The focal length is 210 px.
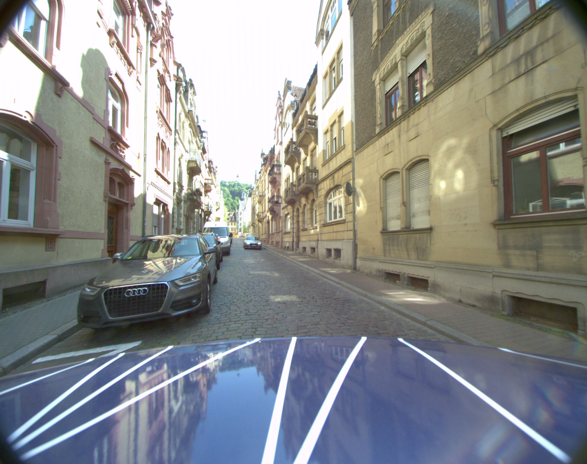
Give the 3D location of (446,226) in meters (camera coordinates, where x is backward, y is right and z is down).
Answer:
(-4.84, 3.58, -0.18)

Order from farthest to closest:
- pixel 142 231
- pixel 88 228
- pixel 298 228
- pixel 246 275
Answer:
pixel 298 228, pixel 142 231, pixel 246 275, pixel 88 228

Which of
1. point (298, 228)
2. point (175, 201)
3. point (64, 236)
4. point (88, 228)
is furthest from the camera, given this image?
point (298, 228)

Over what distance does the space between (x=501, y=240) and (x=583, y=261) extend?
982 millimetres

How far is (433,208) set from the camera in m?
5.19

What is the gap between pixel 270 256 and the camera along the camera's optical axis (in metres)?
15.5

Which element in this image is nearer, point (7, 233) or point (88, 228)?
point (7, 233)

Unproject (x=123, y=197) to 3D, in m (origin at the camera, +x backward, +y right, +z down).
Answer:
(-8.23, -6.83, -1.45)

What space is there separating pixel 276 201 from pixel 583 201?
2273cm

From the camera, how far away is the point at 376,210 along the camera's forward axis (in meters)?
7.33

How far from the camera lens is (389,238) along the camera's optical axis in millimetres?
6646

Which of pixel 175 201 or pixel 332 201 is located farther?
pixel 175 201

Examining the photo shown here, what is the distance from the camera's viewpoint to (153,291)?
304 cm

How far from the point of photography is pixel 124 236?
8.18 m

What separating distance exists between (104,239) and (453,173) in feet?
33.9

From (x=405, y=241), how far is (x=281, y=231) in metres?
16.7

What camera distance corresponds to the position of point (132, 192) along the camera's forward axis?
8679 millimetres

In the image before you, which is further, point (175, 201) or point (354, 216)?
point (175, 201)

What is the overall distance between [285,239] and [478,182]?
17291 millimetres

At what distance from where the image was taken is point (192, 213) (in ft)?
65.5

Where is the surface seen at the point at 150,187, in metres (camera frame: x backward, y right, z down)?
(-10.57, -7.39, -2.42)

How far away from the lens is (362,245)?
811 cm

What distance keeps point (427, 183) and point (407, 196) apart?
1.93 feet
